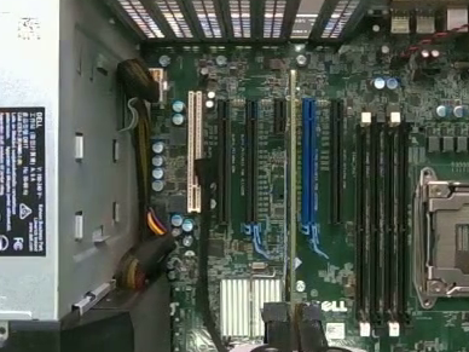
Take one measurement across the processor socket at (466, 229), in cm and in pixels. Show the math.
Physical size ≈ 8.4 cm
Edge pixels: (466, 182), (466, 296)
Apparent size = 296 − 182 = 114 px
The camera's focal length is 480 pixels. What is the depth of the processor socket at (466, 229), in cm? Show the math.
Distance = focal length × physical size ÷ apparent size = 480 × 8.4 ÷ 114 = 35.4 cm
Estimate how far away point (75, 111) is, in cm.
22.8
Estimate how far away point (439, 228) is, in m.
0.35
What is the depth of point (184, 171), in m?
0.35
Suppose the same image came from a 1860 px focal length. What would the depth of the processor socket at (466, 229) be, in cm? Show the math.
Distance = focal length × physical size ÷ apparent size = 1860 × 8.4 ÷ 114 = 137.1 cm
